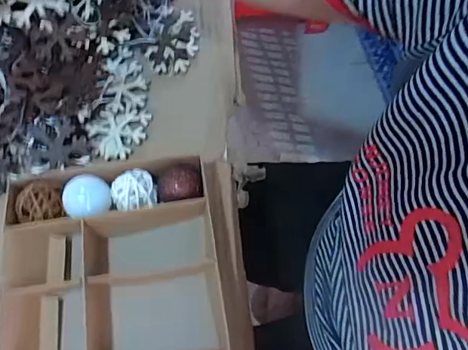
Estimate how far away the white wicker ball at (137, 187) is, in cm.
37.3
